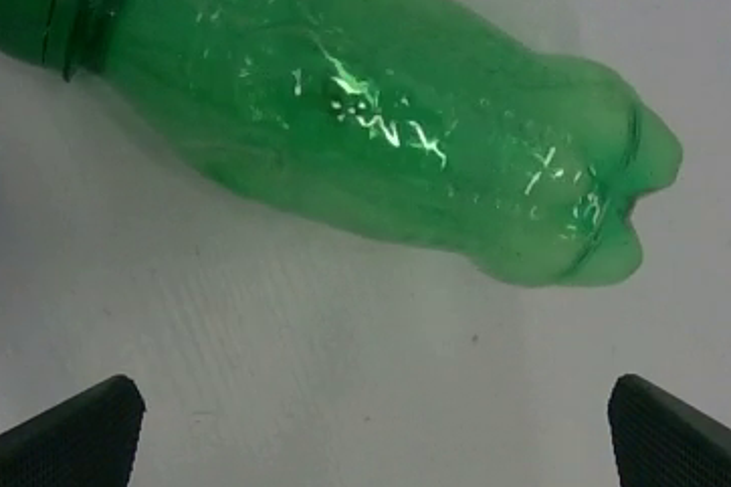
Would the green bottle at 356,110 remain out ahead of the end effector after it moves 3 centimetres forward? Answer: Yep
